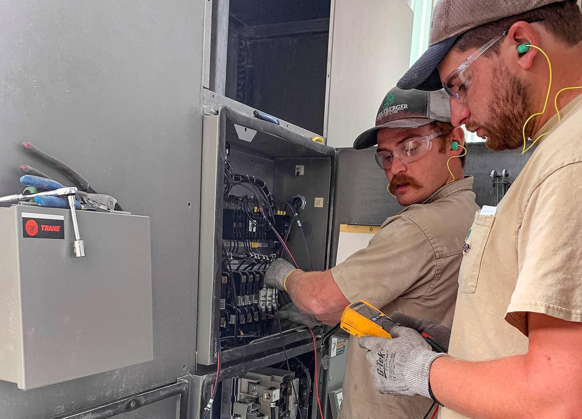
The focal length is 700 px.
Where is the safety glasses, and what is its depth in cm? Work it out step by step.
Location: (465, 74)
Edge pixels: (447, 92), (534, 19)
Size in pixels = sqrt((534 - 447)^2 + (92 - 19)^2) = 114 px
Physical size: about 19.0 cm
Distance = focal length * physical size / size in pixels = 700 * 19.0 / 114 = 116.7 cm
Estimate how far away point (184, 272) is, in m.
1.293
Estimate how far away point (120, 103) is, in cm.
115.7
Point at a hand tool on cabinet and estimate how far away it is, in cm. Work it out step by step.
Location: (71, 176)
Edge pixels: (23, 148), (122, 210)
Size in pixels = sqrt((122 - 23)^2 + (210 - 148)^2) = 117 px
Physical size: about 18.1 cm
Distance = focal length * physical size / size in pixels = 700 * 18.1 / 117 = 108.3 cm
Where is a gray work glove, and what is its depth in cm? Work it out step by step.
Location: (400, 362)
Edge pixels: (362, 336), (431, 398)
Size in pixels = sqrt((431 - 362)^2 + (398 - 336)^2) = 93 px
Physical size: about 15.8 cm
Distance = focal length * physical size / size in pixels = 700 * 15.8 / 93 = 118.9 cm
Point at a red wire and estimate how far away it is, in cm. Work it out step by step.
Location: (281, 241)
Edge pixels: (259, 204), (298, 268)
Size in pixels = sqrt((298 - 259)^2 + (268 - 204)^2) = 75 px
Physical size: about 18.6 cm
Distance = focal length * physical size / size in pixels = 700 * 18.6 / 75 = 173.6 cm
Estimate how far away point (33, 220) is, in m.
0.977
